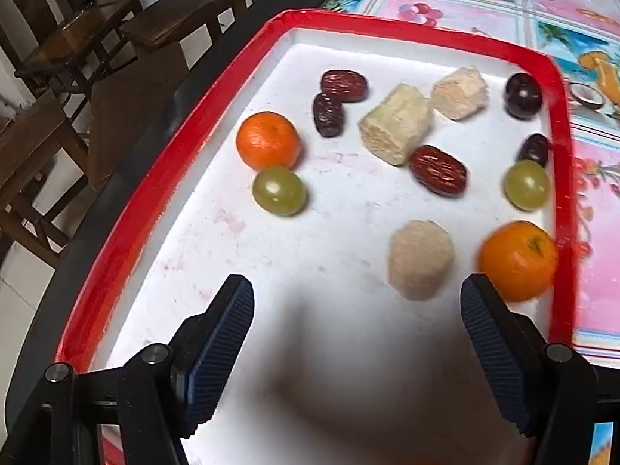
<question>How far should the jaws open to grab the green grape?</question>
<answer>2.9 centimetres</answer>
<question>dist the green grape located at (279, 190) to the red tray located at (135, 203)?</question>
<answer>7.5 centimetres</answer>
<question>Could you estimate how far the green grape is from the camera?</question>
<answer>17.2 centimetres</answer>
